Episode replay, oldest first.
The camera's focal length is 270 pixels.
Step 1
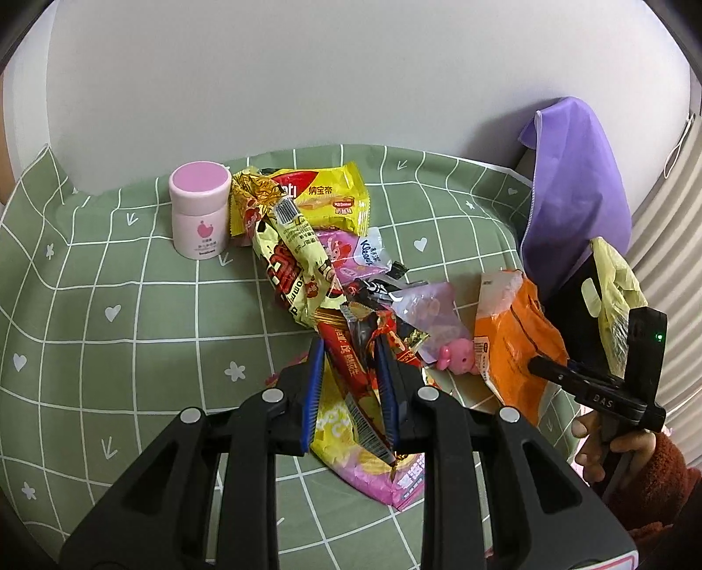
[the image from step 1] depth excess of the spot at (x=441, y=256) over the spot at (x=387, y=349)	7 inches
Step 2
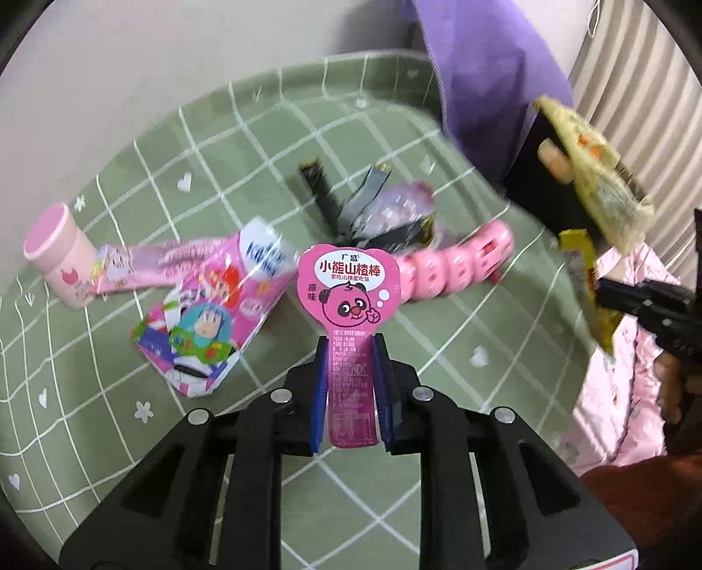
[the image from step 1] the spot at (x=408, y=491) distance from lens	6 inches
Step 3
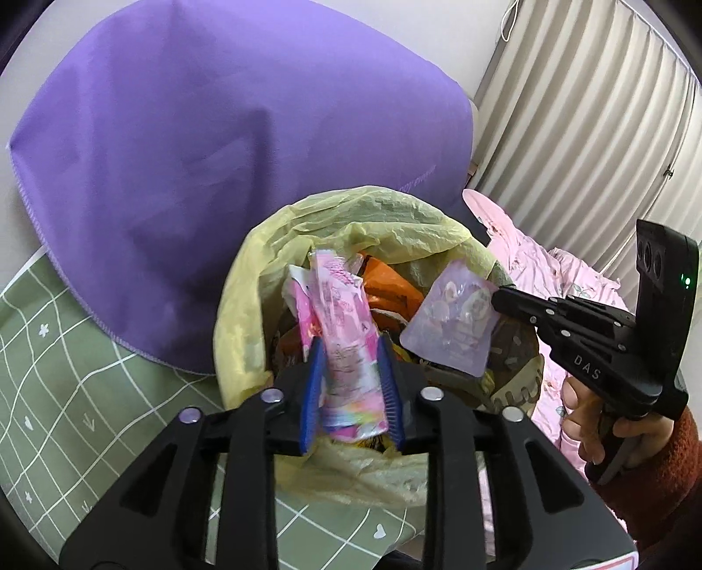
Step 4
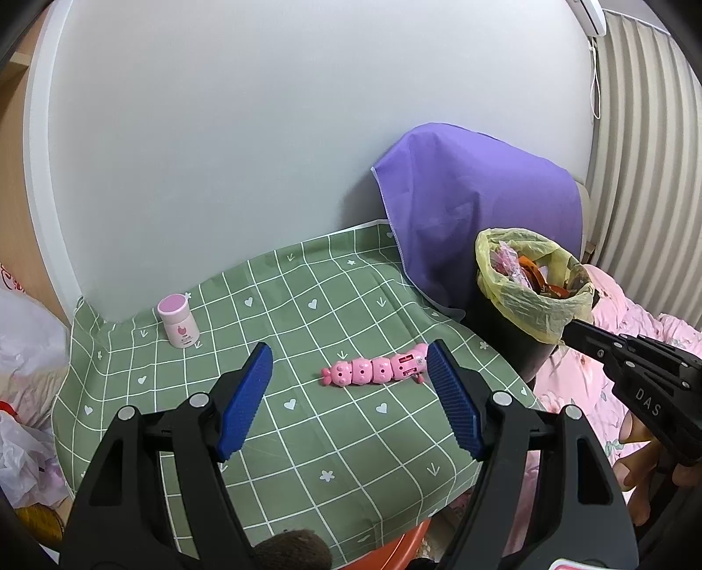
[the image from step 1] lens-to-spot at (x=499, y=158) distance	13 inches
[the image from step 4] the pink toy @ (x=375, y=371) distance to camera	12 inches
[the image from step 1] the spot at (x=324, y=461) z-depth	6 inches
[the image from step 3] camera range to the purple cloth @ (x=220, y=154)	6 inches
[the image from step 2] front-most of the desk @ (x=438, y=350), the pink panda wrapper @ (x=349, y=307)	the pink panda wrapper
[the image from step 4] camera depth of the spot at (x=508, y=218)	19 inches
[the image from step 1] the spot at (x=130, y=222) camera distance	8 inches
